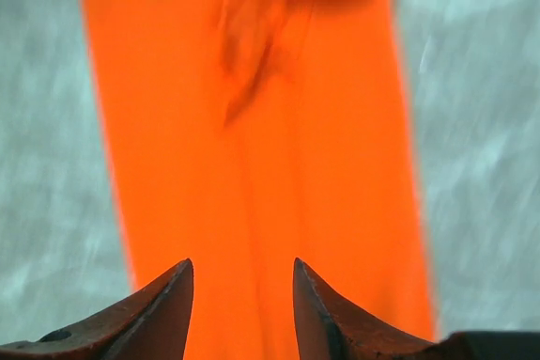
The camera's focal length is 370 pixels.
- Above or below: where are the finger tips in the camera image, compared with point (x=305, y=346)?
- above
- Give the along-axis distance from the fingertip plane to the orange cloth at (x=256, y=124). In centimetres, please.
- 15.7 centimetres
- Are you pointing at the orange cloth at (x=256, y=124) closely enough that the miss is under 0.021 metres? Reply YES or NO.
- NO
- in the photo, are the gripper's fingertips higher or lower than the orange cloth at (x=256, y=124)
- lower
